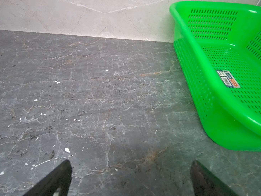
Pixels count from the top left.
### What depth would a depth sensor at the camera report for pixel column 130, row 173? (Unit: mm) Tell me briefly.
I'd estimate 158 mm.

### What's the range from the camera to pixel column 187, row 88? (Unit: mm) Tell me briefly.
The depth is 257 mm.

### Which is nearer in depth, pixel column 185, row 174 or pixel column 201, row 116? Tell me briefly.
Pixel column 185, row 174, by the look of it.

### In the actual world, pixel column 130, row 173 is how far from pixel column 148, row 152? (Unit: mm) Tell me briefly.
Looks like 36 mm.

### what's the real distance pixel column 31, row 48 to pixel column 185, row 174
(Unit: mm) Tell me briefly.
Best guess: 453 mm.

